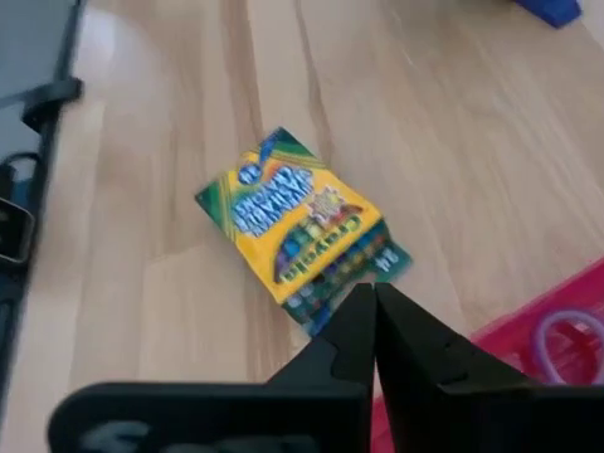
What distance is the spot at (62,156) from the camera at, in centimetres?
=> 35.3 cm
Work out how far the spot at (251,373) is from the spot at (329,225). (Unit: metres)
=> 0.091 m
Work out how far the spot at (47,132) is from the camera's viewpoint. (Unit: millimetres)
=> 375 mm
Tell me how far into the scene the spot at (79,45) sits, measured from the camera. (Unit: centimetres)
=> 42.5 cm
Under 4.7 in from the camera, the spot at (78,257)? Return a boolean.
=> false
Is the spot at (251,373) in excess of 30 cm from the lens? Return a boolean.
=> false
